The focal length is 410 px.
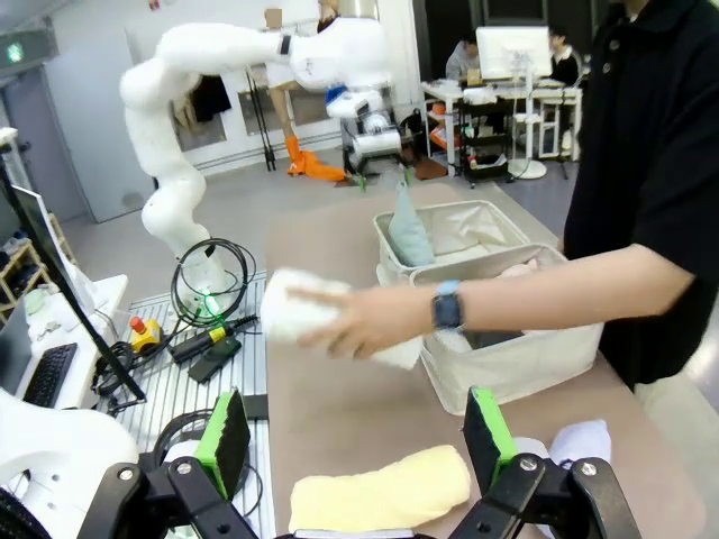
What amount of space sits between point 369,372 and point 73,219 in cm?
486.6

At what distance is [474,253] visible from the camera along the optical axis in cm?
93.4

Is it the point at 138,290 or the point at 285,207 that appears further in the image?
the point at 285,207

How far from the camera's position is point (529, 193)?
304.0cm

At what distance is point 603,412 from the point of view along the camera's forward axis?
548 mm

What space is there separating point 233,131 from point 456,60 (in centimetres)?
250.9

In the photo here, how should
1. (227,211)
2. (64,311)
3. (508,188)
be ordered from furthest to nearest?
(227,211), (508,188), (64,311)

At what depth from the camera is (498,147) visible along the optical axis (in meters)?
3.276

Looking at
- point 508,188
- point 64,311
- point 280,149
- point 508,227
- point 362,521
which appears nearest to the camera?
point 362,521

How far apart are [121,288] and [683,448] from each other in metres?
2.224

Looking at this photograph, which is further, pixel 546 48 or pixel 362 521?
pixel 546 48

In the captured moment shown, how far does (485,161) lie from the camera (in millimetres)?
3307

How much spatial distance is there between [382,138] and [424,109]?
3.470 metres

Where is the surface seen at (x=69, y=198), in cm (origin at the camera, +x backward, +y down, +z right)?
(-382.3, -93.7, -338.5)

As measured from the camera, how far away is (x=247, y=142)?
427.8 centimetres

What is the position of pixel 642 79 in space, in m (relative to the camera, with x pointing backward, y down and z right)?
(-0.413, -0.272, 0.384)

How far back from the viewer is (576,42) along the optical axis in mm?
3622

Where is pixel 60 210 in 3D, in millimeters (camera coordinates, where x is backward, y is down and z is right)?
(-3856, -808, -3555)

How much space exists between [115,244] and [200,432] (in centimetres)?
333.5

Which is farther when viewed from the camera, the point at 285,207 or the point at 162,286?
the point at 285,207

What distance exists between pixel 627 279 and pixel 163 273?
9.857ft

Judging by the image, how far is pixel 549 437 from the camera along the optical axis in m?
0.539

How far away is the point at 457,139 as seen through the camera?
327.4 centimetres
